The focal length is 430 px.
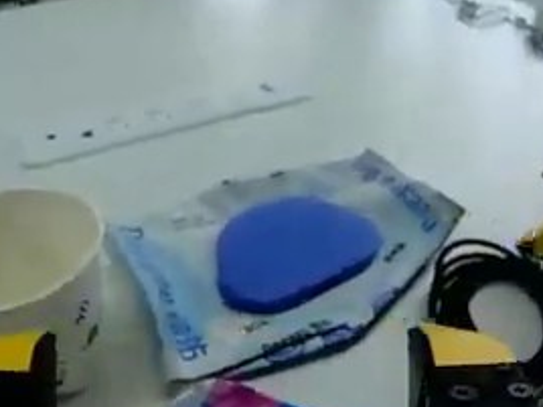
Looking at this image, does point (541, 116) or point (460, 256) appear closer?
point (460, 256)

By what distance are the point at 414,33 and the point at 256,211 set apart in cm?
59.9

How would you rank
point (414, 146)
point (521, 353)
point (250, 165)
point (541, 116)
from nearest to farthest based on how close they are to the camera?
point (521, 353)
point (250, 165)
point (414, 146)
point (541, 116)

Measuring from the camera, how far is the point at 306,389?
0.646 feet

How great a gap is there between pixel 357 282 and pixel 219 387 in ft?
0.353

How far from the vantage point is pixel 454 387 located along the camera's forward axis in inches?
3.31

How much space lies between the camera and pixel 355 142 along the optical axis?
38.4 cm

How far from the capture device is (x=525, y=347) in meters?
0.219

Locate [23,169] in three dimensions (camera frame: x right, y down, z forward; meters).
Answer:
(-0.196, -0.024, 0.300)

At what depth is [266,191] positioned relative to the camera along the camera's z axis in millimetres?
292

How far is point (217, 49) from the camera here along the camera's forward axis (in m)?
0.534

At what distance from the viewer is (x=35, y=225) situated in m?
0.166

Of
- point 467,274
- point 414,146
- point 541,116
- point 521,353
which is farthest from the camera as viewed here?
point 541,116

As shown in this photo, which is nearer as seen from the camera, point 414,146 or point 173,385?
point 173,385

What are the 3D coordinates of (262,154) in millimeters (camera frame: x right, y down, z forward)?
(-7, -40, 352)

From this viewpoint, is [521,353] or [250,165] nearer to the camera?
[521,353]

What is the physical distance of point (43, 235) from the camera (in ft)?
0.550

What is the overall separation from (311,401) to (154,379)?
0.247 ft

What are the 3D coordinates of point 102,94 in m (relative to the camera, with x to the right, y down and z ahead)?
(-0.174, -0.112, 0.410)

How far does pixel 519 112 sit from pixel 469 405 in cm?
52.7

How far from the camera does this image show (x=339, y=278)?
9.69 inches

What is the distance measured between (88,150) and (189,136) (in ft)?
0.289

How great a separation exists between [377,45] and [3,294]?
614 millimetres
